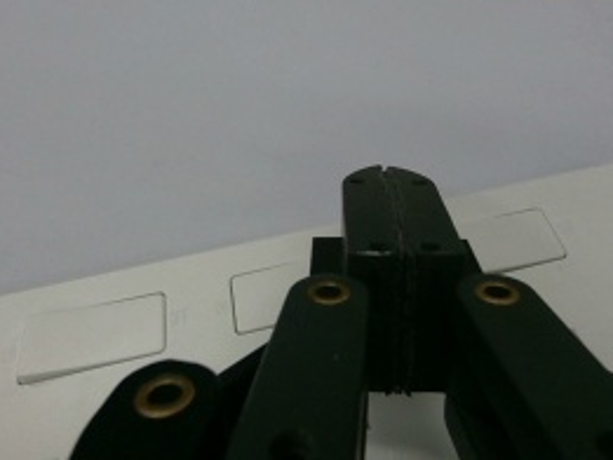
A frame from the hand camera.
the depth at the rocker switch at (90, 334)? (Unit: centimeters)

About 10.5 cm.

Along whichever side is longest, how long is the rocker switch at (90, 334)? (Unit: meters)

About 0.030 m.

